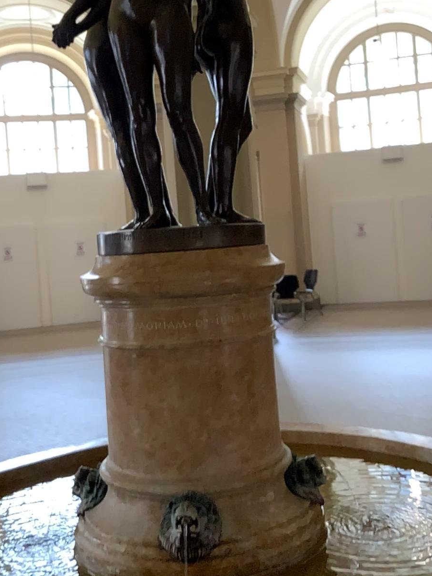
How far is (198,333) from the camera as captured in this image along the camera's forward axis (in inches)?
71.8

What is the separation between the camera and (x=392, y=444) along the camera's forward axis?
2.63 metres

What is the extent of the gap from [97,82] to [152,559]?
1.22 metres

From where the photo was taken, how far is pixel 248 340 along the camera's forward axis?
189 cm

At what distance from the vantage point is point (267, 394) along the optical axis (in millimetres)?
1944

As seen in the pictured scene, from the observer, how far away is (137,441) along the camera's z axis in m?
1.87

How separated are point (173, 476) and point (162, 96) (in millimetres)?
899

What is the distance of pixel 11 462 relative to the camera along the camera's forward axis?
2704 millimetres

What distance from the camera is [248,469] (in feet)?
6.18

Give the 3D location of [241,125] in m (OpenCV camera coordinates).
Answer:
(0.07, -0.44, 2.06)

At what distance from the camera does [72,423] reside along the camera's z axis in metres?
4.91

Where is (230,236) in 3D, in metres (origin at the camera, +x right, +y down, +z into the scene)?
(0.04, -0.13, 1.86)

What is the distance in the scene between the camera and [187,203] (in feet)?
6.26

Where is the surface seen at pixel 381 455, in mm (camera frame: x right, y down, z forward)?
(550, 553, 2623)
